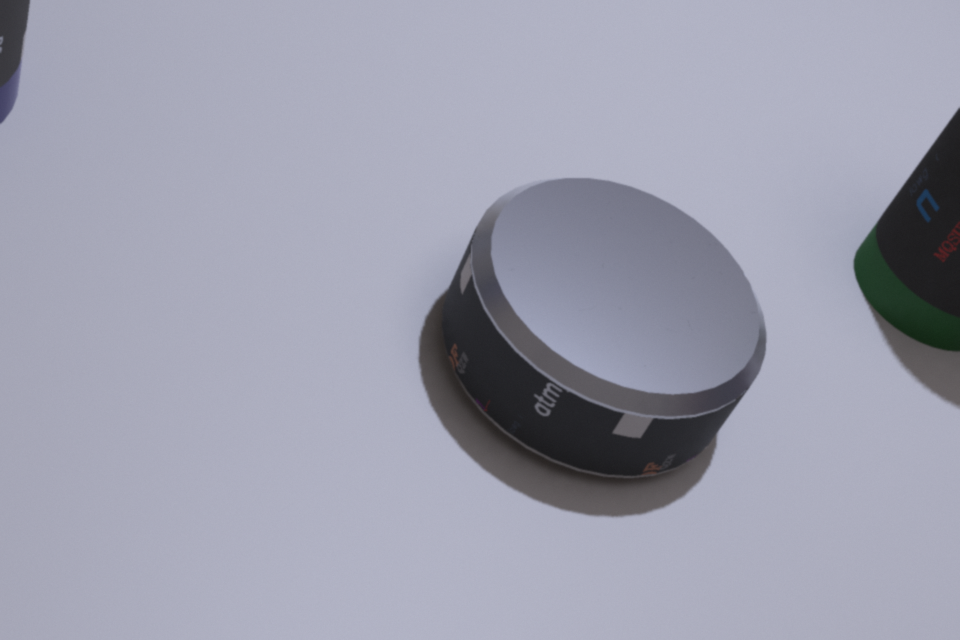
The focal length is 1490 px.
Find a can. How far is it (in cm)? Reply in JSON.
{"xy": [601, 327], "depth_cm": 38.2}
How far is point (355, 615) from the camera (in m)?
0.344
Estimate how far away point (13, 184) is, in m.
0.398
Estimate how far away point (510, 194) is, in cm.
40.8
